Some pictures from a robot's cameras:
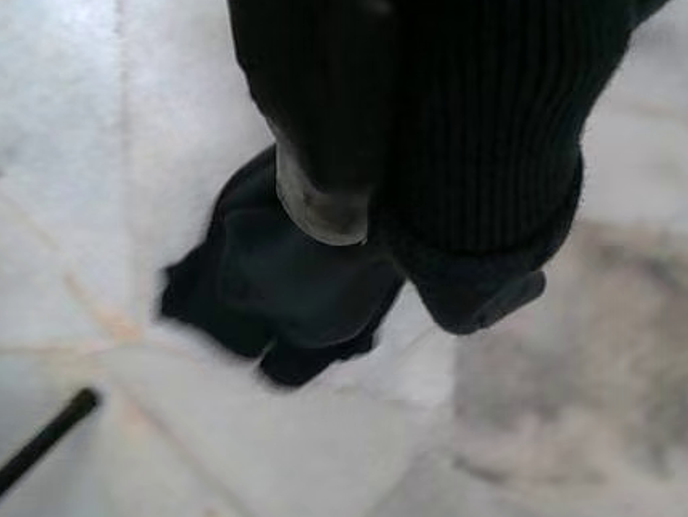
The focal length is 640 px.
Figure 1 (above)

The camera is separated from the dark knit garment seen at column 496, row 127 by 6.3 cm.
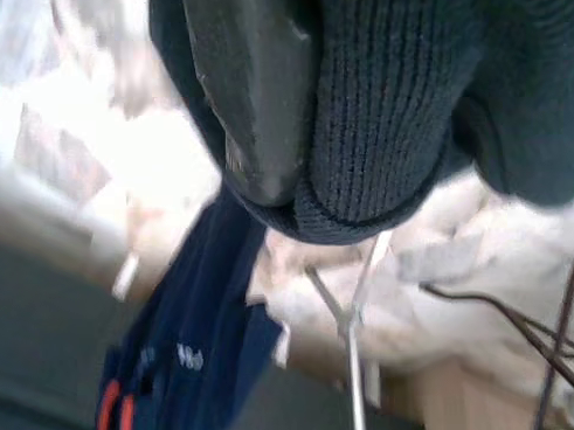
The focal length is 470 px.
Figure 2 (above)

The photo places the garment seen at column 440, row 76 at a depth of 6.4 cm.
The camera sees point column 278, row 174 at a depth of 7.3 cm.
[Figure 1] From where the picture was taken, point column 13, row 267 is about 59.3 cm away.
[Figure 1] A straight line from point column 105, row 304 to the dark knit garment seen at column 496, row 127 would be 59.0 cm long.
